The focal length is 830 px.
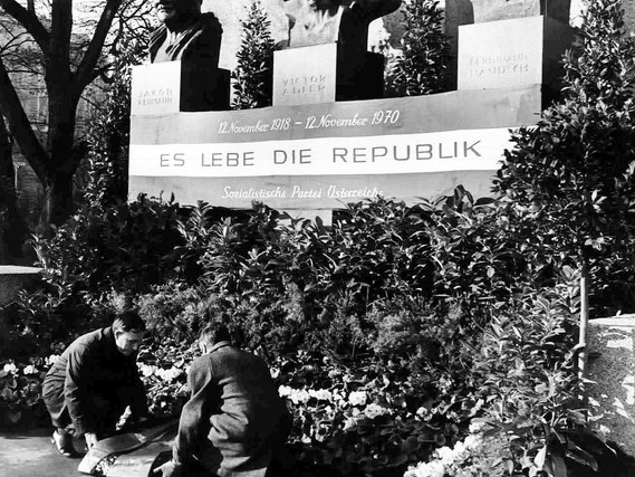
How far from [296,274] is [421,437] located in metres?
2.06

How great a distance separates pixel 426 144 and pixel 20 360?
13.7 feet

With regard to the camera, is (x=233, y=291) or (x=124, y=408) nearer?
(x=124, y=408)

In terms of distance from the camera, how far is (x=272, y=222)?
7482 millimetres

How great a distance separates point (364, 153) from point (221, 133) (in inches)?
69.8

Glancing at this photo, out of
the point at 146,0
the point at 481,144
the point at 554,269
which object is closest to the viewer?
the point at 554,269

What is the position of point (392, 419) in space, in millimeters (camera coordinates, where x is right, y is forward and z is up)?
(494, 5523, -1194)

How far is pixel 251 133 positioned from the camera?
819 cm

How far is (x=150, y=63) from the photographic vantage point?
30.4ft

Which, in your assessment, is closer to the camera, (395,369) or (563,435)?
(563,435)

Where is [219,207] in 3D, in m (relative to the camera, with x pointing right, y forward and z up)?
(-1.00, 8.39, 0.32)

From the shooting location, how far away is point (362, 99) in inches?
304

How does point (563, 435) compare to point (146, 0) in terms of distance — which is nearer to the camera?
point (563, 435)

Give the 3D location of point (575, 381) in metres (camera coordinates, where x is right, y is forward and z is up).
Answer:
(1.44, 4.65, -0.79)

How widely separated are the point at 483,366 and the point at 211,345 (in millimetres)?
1707

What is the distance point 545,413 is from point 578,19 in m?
4.19

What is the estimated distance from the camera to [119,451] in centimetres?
543

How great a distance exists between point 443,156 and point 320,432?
99.7 inches

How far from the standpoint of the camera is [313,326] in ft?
20.9

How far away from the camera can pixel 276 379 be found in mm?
6328

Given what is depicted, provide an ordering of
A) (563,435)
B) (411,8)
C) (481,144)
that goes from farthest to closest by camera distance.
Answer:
1. (411,8)
2. (481,144)
3. (563,435)

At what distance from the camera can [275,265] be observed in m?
6.96

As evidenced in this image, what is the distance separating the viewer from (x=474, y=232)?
613 cm
